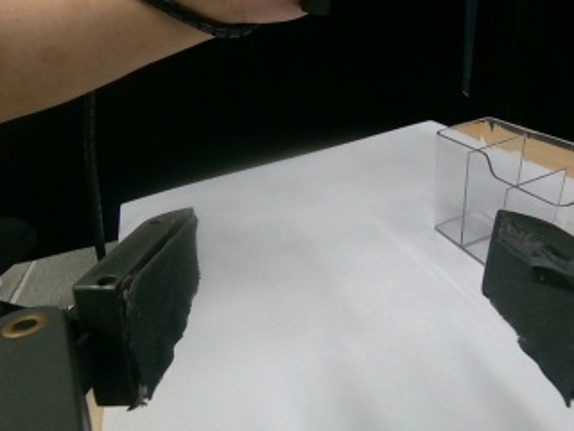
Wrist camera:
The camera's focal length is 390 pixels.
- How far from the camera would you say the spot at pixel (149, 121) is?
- roughly 1.035 m
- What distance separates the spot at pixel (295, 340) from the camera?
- roughly 0.296 m
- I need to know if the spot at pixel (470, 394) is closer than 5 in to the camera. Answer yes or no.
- no
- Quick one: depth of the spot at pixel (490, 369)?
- roughly 0.246 m
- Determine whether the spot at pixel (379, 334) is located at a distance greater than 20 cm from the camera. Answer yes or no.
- yes
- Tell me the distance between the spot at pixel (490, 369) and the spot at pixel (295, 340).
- roughly 0.135 m
